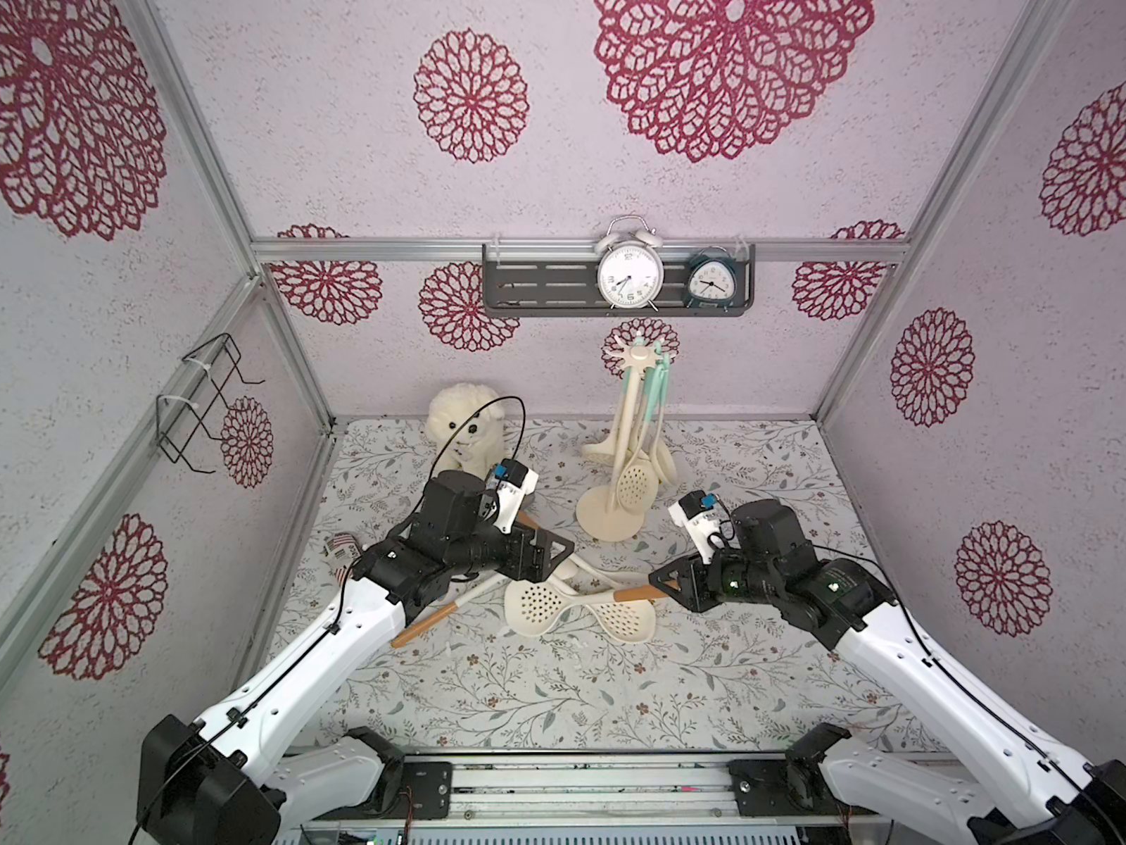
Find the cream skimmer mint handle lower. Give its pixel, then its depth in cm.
(666, 462), 101.5 cm
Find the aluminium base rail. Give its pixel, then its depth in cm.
(678, 792), 77.0 cm
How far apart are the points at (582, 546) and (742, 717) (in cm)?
39.2
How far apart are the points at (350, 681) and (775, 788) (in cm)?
66.9
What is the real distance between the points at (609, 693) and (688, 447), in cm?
58.0
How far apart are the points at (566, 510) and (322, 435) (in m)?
0.64
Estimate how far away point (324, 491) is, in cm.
111.6
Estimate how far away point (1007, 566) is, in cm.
78.2
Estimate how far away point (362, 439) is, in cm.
120.5
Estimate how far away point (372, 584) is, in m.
0.52
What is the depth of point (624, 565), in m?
0.99
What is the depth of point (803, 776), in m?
0.66
